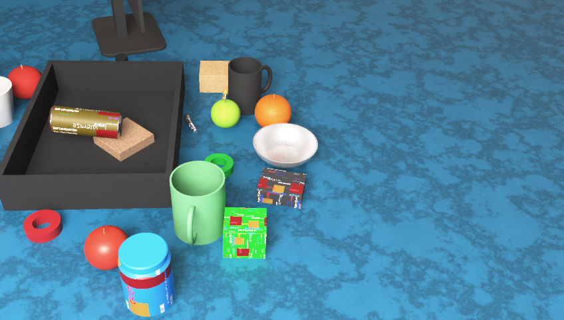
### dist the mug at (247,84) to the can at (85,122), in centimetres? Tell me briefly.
The can at (85,122) lies at a distance from the mug at (247,84) of about 34.4 centimeters.

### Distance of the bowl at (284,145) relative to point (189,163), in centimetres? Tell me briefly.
The direct distance between point (189,163) and the bowl at (284,145) works out to 28.4 centimeters.

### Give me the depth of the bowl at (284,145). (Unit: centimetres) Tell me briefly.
The z-distance from the camera to the bowl at (284,145) is 117.7 centimeters.

